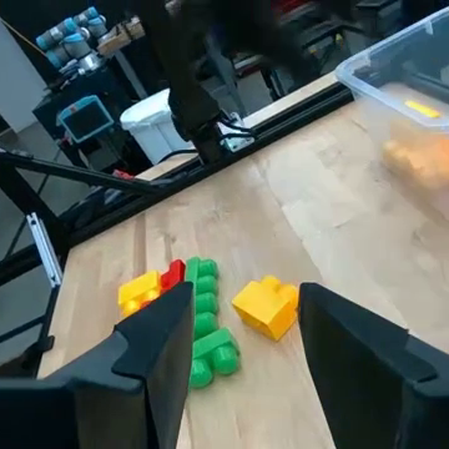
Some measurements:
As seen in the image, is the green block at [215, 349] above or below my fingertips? Below
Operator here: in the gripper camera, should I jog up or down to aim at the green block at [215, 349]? Down
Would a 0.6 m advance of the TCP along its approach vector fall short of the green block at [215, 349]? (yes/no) No
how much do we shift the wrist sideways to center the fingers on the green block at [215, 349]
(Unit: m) Left 0.008 m
